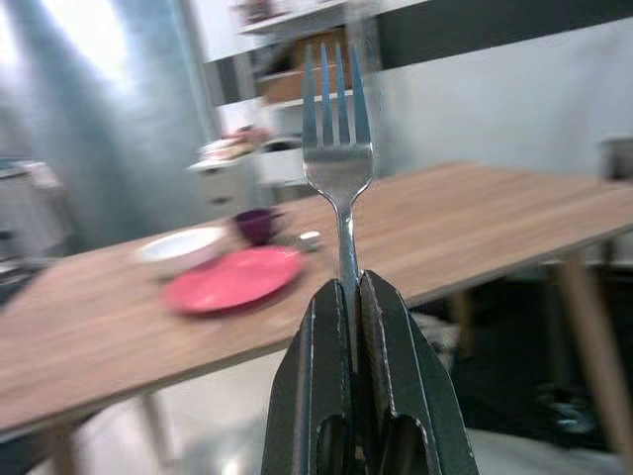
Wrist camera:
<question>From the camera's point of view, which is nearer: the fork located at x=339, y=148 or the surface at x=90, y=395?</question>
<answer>the fork located at x=339, y=148</answer>
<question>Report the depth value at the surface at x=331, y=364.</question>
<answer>2.8 inches</answer>
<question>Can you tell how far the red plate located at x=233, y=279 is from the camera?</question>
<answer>24.3 inches</answer>
